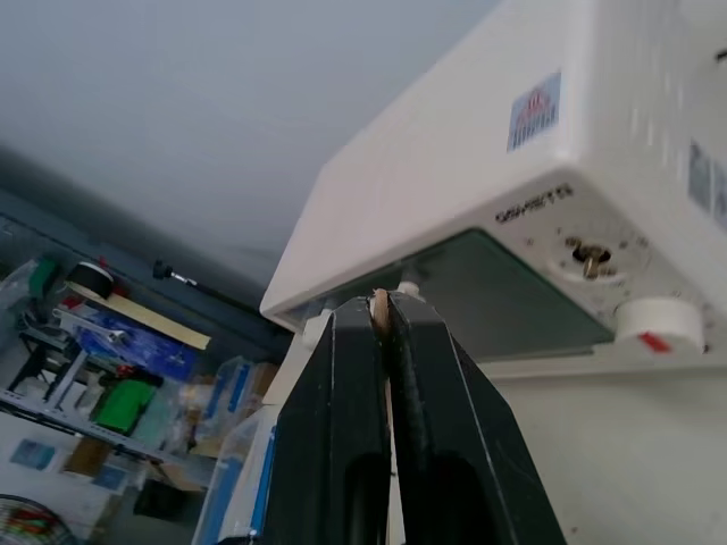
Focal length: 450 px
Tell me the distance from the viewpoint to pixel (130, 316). 108.1 cm
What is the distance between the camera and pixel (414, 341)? 7.5 cm
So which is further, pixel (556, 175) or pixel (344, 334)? Pixel (556, 175)
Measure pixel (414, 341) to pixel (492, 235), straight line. 14.0 cm
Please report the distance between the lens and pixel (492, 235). 20.2 cm
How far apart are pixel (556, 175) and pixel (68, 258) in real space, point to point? 117.5 cm
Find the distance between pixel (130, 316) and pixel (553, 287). 108.0 cm
